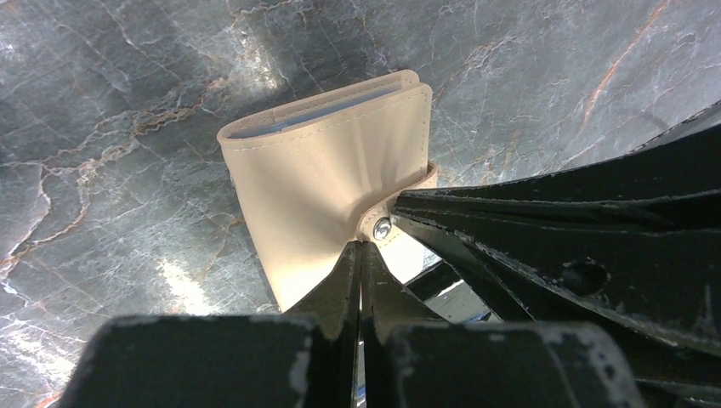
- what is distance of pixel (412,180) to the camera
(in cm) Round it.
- About 15 cm
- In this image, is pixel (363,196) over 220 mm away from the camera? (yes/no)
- No
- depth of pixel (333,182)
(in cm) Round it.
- About 13 cm
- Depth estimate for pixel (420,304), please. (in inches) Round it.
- About 3 in
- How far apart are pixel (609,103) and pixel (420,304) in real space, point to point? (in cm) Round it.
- About 22 cm
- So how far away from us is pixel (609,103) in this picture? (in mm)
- About 231 mm
